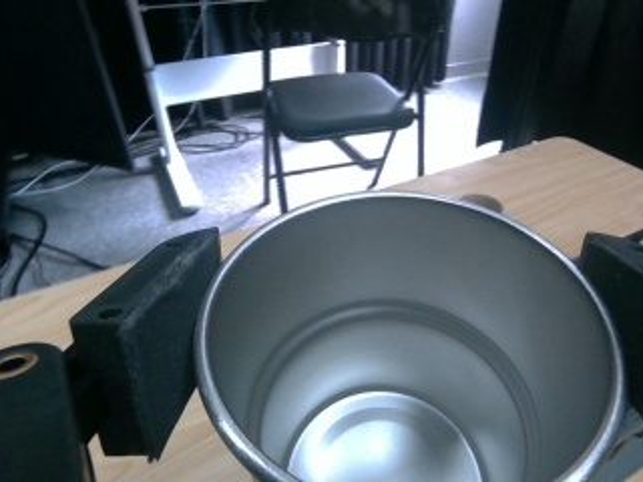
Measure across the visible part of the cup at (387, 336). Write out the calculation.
Actual span: about 7.0 cm
Endpoints: (195, 336), (617, 336)
Span in the image = 617 - 195 = 422 px
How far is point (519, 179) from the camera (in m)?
0.544
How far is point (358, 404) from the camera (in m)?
0.118
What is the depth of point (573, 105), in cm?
151.8
